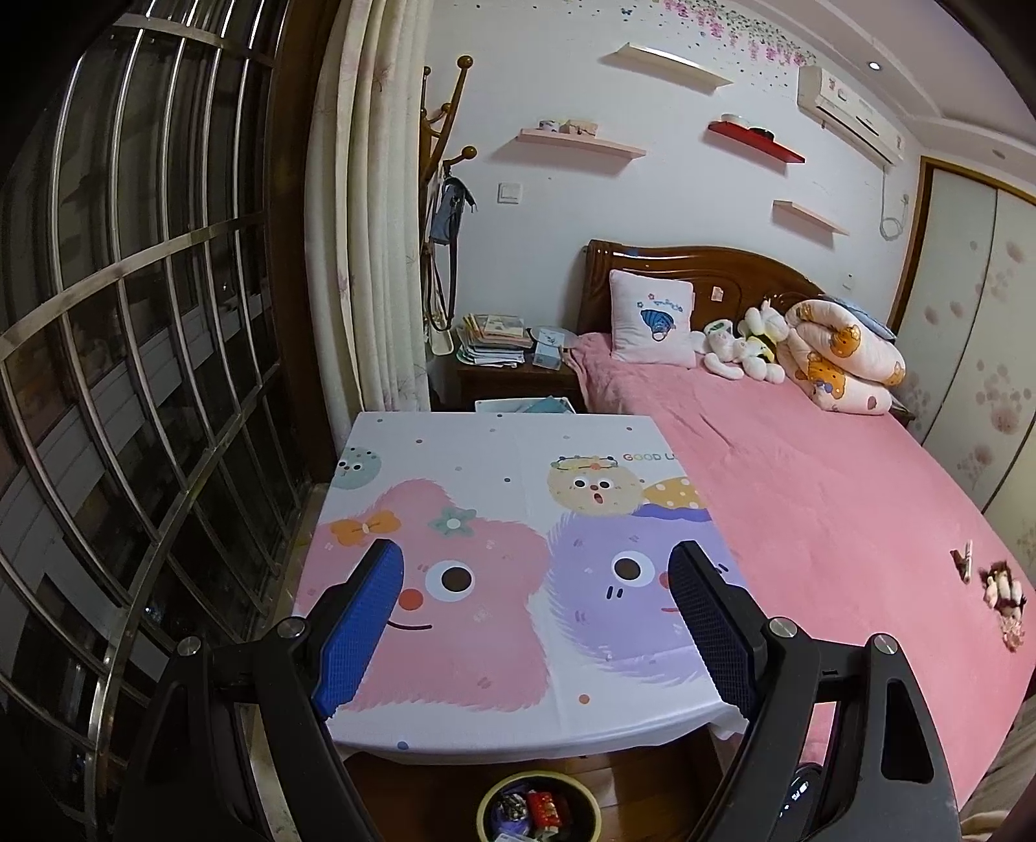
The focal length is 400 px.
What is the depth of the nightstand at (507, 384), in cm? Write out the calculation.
Real size: about 44.4 cm
Endpoints: (459, 384), (579, 386)
Size in the image = sqrt((579 - 459)^2 + (386 - 384)^2) = 120 px
Distance = focal length * real size / size in the image = 400 * 44.4 / 120 = 148.0 cm
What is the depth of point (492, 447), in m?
0.76
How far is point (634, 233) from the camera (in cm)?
151.8
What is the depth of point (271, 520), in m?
0.83
